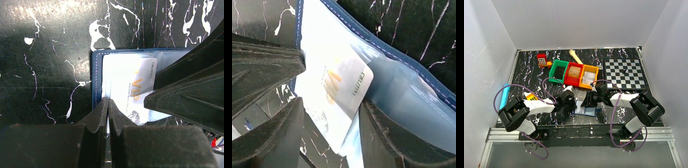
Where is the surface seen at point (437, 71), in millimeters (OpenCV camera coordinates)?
(40, -5, 114)

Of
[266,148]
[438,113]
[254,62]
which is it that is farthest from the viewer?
[254,62]

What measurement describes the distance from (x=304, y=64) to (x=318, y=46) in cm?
2.5

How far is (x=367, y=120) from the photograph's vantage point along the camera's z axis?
11.3cm

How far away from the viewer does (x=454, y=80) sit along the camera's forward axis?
0.110 metres

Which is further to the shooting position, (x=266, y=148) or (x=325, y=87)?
(x=325, y=87)

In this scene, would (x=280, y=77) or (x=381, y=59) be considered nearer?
(x=381, y=59)

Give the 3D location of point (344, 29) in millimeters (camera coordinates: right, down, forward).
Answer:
(0, -28, 134)

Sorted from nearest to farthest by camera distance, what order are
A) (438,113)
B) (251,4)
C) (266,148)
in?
(266,148) < (438,113) < (251,4)

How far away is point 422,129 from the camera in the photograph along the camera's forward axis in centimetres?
11.9

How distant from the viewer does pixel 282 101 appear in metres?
0.250

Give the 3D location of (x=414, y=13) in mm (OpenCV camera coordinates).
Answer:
(29, -30, 110)

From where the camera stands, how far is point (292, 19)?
0.179 metres

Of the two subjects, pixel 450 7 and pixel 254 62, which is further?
pixel 254 62

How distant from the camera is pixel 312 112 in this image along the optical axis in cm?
19.2

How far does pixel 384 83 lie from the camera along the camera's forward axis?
12.7 cm

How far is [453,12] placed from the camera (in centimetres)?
9.8

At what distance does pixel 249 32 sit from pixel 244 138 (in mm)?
176

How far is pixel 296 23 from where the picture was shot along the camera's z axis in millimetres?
174

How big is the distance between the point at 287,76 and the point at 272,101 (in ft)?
0.341

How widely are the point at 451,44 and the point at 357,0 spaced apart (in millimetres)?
51

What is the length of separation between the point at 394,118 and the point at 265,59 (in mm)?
83

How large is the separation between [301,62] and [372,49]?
6.3 centimetres
